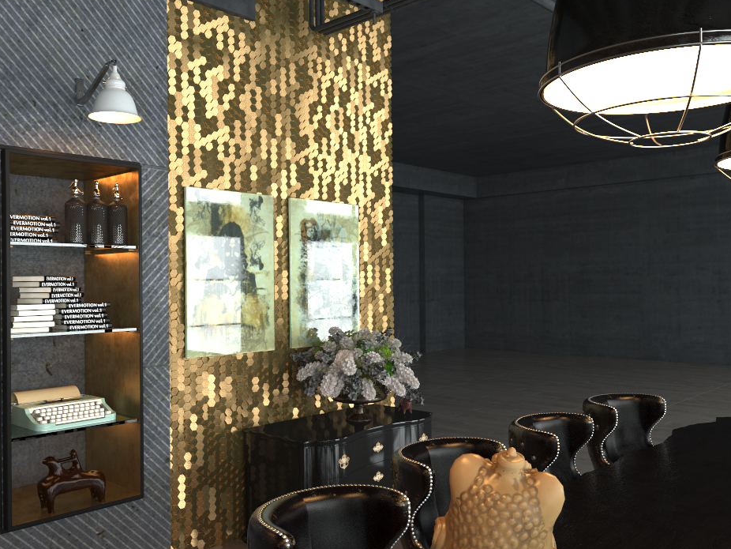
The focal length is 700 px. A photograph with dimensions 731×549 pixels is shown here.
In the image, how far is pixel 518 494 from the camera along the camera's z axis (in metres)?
1.01

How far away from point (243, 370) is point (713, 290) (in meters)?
12.2

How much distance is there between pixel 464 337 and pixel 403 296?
250cm

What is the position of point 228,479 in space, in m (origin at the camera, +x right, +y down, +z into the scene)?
(-0.90, 1.34, 4.58)

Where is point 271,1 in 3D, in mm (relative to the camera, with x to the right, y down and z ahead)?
(-663, -1918, 4918)

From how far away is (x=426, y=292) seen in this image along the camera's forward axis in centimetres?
1698

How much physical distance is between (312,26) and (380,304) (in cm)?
220

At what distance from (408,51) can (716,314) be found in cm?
948

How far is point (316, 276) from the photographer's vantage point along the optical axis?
203 inches

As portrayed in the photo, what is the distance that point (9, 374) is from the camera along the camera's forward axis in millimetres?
3274

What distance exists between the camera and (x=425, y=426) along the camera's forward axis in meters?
4.98

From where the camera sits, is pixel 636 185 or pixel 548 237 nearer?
pixel 636 185

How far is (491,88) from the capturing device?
958 centimetres

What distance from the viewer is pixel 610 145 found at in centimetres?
1378

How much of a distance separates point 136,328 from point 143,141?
104 cm

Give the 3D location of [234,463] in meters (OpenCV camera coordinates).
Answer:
(-0.87, 1.25, 4.62)

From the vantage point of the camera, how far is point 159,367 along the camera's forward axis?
3.93 m

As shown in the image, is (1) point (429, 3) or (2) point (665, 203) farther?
(2) point (665, 203)

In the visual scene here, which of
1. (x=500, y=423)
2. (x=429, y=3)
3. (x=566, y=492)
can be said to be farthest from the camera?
(x=500, y=423)

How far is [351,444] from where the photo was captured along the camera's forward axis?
175 inches

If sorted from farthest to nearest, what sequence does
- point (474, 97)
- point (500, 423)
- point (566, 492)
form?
point (474, 97)
point (500, 423)
point (566, 492)

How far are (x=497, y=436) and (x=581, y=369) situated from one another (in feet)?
21.1

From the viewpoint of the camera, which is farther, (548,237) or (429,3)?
(548,237)
